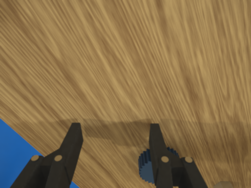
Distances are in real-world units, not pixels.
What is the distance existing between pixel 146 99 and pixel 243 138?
10.4cm

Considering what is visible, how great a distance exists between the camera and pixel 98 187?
21.3cm

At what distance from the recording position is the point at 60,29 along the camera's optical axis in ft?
0.373

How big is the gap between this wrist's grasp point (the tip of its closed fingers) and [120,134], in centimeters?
1.2

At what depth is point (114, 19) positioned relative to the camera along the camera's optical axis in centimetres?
11.0

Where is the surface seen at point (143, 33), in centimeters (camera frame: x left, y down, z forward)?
(-1.2, -3.9, 11.5)

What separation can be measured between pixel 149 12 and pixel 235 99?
0.098 meters

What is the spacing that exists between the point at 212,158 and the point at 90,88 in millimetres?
144

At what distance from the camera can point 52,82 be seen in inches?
5.31

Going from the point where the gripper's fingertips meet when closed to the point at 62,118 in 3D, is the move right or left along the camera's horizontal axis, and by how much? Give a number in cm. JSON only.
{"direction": "left", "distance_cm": 4.5}

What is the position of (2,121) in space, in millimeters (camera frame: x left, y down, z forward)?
(835, 188, 1212)

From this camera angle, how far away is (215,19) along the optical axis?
0.111 m

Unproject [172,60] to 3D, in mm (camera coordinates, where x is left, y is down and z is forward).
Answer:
(-33, -24, 125)

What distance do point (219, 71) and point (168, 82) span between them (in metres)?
0.037

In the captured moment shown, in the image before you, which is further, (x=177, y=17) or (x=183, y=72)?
(x=183, y=72)

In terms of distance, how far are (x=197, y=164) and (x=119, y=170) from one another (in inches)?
3.32

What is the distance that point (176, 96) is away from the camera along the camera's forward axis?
14.2cm

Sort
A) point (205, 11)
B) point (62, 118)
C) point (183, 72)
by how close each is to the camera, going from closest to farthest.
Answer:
point (205, 11) → point (183, 72) → point (62, 118)

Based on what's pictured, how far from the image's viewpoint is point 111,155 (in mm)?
181

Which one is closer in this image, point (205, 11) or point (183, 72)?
point (205, 11)

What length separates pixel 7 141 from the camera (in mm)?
1319

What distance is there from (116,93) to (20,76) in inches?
2.83

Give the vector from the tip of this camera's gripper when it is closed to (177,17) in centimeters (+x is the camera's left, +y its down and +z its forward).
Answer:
(-4.0, -8.1, -4.4)

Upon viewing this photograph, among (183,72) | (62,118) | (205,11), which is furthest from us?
(62,118)

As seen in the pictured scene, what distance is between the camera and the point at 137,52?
0.401 ft
